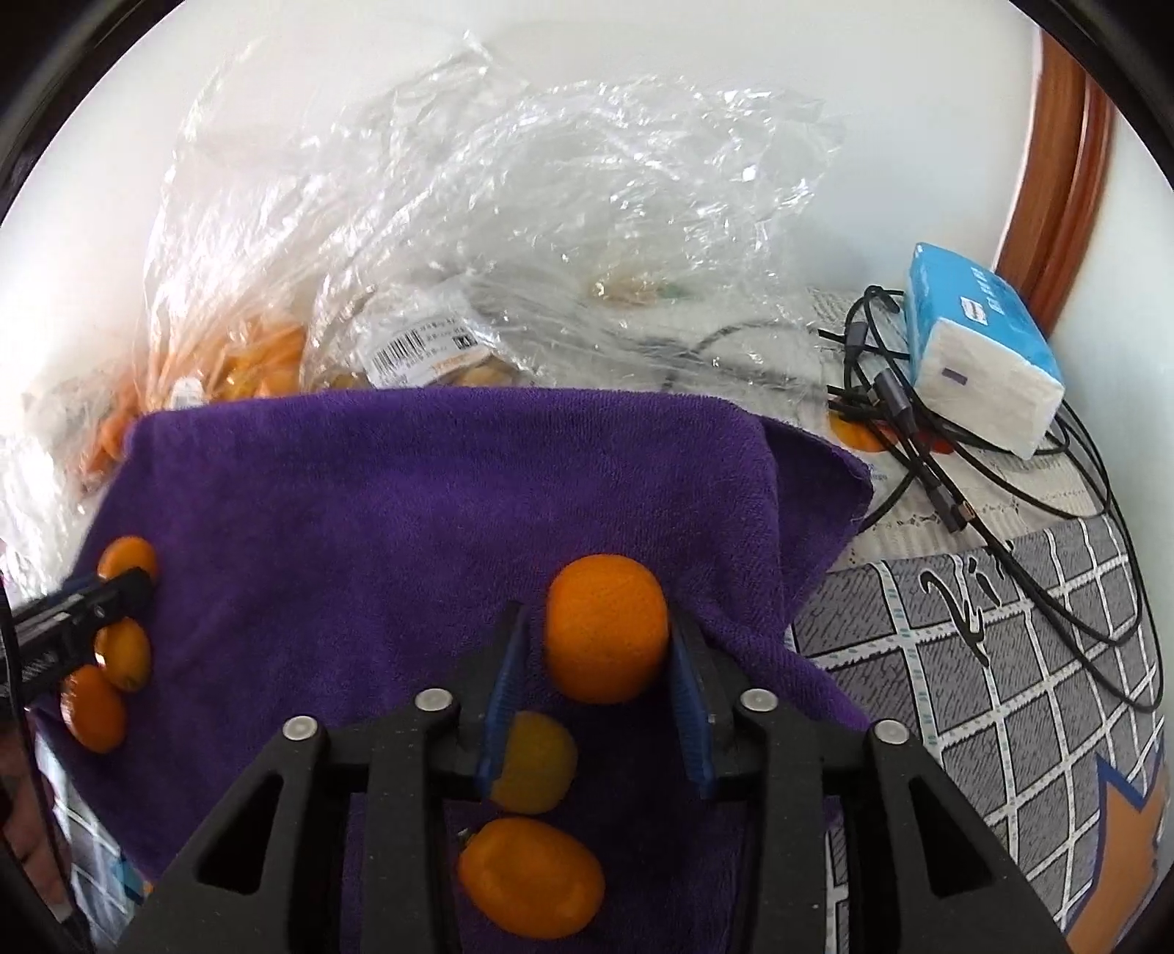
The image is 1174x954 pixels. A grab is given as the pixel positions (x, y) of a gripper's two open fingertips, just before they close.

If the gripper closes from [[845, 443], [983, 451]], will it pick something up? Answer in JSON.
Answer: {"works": false, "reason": "slips"}

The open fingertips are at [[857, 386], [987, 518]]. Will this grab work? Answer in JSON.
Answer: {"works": true}

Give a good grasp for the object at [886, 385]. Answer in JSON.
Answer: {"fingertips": [[861, 420], [914, 404]]}

